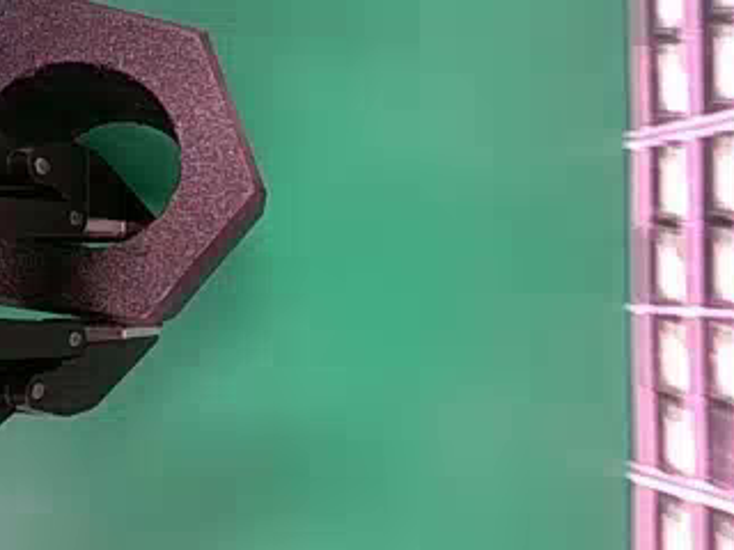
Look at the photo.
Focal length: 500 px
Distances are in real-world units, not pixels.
A straight line from the spot at <728, 163> to the spot at <487, 328> would be 10.6 inches long.
The spot at <510, 317> lies at roughly 14.1 inches from the camera.
The image puts the spot at <446, 35> at a depth of 12.5 inches.
